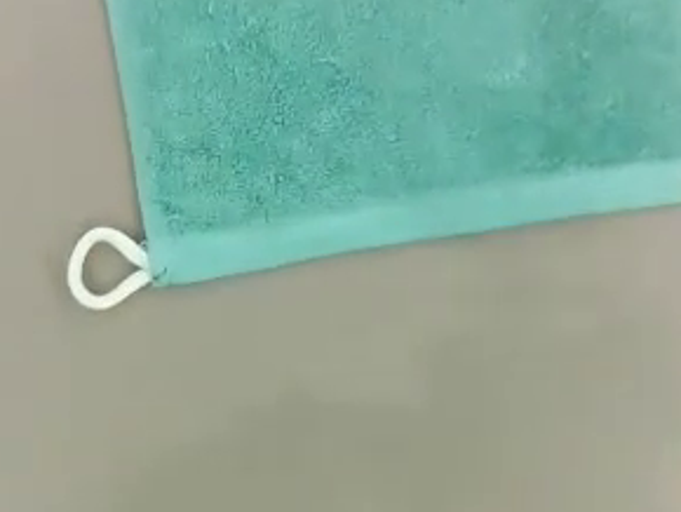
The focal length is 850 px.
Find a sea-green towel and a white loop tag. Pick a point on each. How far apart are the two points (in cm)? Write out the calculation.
Sea-green towel: pixel (407, 19), depth ~ 29.7 cm
White loop tag: pixel (99, 301), depth ~ 30.4 cm
Offset in the image plane ~ 15.5 cm
Depth offset = 30.4 - 29.7 = 0.7 cm
Total distance = sqrt(offset in the image plane**2 + depth offset**2) = sqrt(15.5**2 + 0.7**2) = 15.5 cm
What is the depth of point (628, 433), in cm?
37.1
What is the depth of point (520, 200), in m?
0.327
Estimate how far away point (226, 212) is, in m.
0.305
